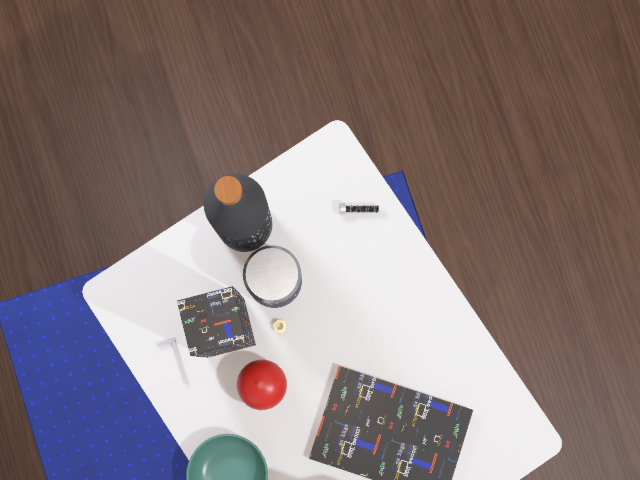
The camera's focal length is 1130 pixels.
Find the distance between the box at (216, 323) and the camera. -> 1.31 metres
Is the bolt at (356, 208) less than 0.68 metres away from where the picture was taken? Return a boolean. -> false
depth from camera for the book at (389, 430) -> 1.50 metres
Along the viewing direction, how far away is the can at (272, 276)? -> 1.42 metres
Need to know the nearer one: the surface at (375, 292) or the surface at (173, 119). -> the surface at (375, 292)
I'm wondering how far the box at (216, 323) is from the bolt at (356, 208). -> 0.31 metres
Camera-wise, the surface at (454, 442) or the surface at (551, 284), which is closer? -> the surface at (454, 442)
Where along the depth axis is the surface at (404, 462), counting from the camera? -> 1.49 metres
